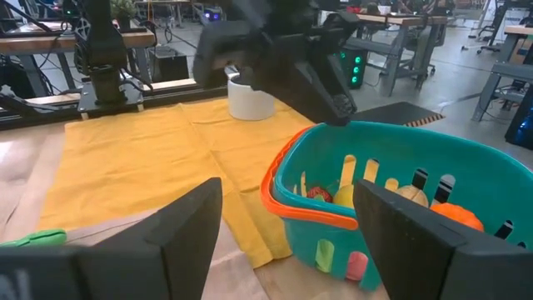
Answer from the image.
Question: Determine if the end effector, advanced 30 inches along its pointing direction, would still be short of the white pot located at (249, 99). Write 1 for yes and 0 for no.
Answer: 0

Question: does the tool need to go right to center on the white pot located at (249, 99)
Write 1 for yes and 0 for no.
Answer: 0

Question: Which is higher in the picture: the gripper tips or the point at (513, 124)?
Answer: the point at (513, 124)

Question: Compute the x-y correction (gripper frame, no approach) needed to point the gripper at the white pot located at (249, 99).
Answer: left: 1.7 inches and down: 1.6 inches

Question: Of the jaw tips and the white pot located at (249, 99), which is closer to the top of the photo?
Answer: the white pot located at (249, 99)

